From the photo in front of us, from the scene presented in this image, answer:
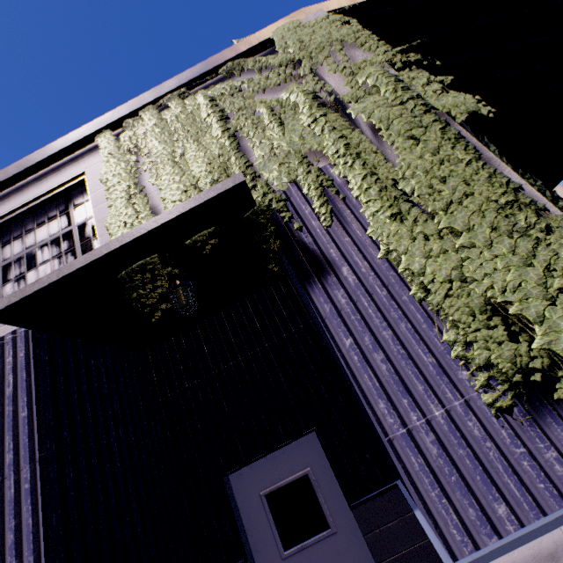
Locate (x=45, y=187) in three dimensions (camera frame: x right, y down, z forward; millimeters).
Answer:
(-3517, -1395, 4191)

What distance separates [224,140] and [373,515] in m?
5.18

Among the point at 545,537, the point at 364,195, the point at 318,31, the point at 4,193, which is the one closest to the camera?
the point at 545,537

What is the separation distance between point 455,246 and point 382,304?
31.1 inches

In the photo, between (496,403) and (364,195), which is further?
(364,195)

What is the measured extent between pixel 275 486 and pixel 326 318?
3.02 metres

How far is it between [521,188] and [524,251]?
652 mm

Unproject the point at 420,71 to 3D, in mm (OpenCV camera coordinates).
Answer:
(1605, -2431, 3262)

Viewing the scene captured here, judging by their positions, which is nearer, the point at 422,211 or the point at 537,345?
the point at 537,345

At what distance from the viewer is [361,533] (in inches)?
140

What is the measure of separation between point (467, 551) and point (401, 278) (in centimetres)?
197

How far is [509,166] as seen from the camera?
271 centimetres

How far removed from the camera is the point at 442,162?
103 inches

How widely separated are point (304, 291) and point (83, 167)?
3913 millimetres

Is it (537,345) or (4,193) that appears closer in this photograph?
(537,345)

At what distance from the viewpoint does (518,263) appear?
7.06 feet

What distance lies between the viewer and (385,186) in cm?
290

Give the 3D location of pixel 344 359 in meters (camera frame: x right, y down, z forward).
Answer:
(0.55, 0.68, 2.46)

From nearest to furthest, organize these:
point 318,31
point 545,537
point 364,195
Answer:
point 545,537
point 364,195
point 318,31

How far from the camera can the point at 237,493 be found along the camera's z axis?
4148 millimetres

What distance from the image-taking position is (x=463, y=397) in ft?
7.18

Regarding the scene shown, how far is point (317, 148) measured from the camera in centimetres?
331

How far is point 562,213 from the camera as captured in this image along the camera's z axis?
7.71ft
